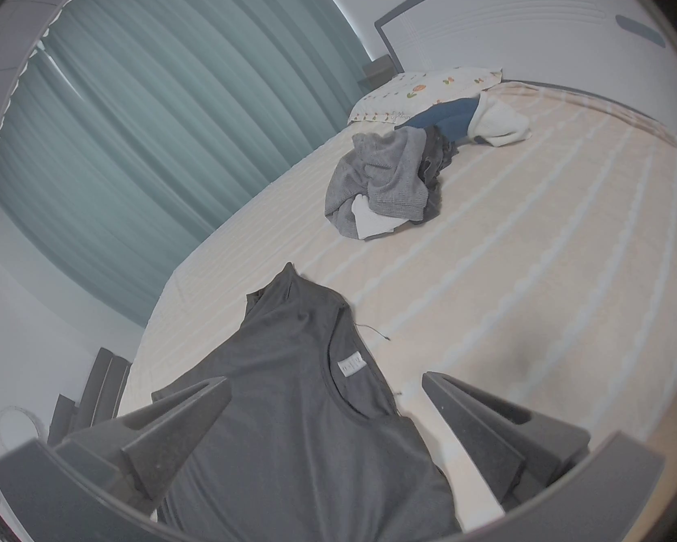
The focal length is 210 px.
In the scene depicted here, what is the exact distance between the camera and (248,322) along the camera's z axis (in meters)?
0.399

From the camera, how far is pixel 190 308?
66.0cm

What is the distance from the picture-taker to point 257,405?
0.273 metres

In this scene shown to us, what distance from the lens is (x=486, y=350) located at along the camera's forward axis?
0.191 metres

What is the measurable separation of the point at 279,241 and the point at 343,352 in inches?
16.36

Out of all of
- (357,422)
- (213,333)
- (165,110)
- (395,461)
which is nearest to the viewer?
(395,461)

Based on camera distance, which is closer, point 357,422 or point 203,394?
point 203,394

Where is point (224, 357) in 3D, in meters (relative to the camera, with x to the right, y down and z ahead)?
(-0.234, 0.180, 0.379)

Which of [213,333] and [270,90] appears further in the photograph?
[270,90]

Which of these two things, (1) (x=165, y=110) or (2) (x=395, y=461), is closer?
(2) (x=395, y=461)

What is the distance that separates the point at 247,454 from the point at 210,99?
1659 mm

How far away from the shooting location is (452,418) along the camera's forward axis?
67 millimetres

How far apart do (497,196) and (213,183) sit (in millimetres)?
1581

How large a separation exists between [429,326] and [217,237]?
3.886 ft

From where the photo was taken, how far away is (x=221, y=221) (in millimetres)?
1440

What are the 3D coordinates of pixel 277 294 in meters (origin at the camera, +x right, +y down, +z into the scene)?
(-0.122, 0.047, 0.406)

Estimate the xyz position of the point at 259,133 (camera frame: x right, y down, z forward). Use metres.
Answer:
(-0.507, -0.914, 1.178)

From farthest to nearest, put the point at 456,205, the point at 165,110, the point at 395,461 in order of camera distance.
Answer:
the point at 165,110, the point at 456,205, the point at 395,461

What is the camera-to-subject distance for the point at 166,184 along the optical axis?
1.143m

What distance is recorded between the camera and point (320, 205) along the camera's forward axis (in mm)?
591

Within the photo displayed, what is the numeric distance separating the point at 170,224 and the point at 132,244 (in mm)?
445

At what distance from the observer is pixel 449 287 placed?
0.842 feet

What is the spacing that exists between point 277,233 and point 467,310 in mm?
544
